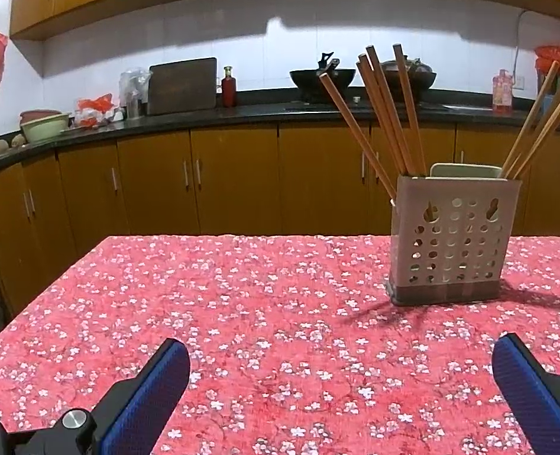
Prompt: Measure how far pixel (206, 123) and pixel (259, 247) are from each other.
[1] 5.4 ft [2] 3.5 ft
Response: 2

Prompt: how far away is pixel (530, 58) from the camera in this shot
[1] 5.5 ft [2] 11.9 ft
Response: 1

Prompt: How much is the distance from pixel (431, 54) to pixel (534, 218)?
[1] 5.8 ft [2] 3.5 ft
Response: 2

